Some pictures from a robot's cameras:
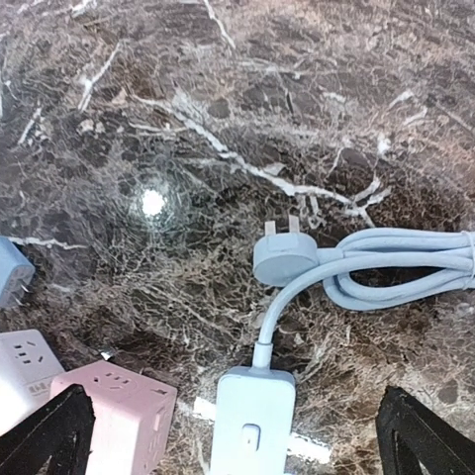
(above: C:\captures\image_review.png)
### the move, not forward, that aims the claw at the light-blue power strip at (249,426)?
Right 0.007 m, down 0.081 m.

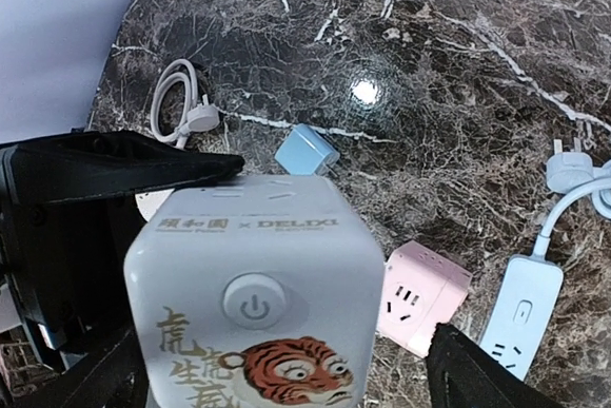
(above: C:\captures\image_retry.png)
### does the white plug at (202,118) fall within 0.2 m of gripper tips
Nope.

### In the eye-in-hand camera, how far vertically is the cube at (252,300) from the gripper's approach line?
Up 0.033 m.

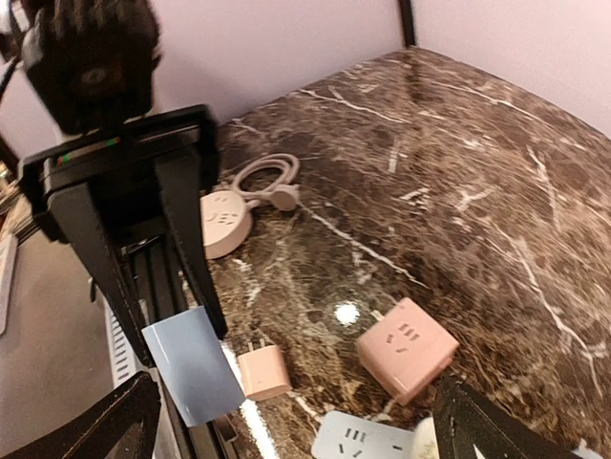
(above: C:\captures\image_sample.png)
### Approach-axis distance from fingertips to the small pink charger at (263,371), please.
Roughly 0.133 m.

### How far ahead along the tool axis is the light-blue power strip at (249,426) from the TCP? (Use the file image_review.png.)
Roughly 0.046 m.

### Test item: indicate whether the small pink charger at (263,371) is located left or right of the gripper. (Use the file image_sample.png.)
Left.

